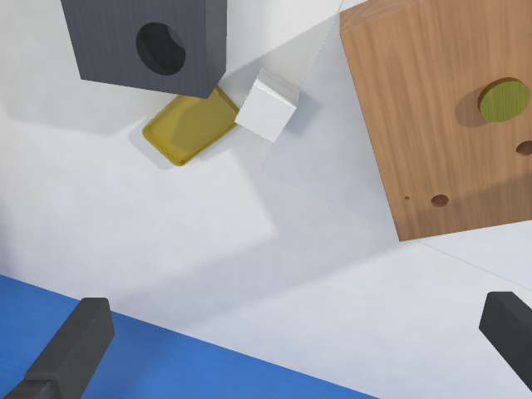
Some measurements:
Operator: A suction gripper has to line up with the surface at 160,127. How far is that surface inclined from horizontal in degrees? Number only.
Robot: 0
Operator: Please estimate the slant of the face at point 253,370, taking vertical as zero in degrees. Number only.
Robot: 0
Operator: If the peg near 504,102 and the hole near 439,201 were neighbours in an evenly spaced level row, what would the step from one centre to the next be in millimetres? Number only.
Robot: 97
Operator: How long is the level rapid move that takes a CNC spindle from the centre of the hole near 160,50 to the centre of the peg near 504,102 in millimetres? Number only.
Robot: 247
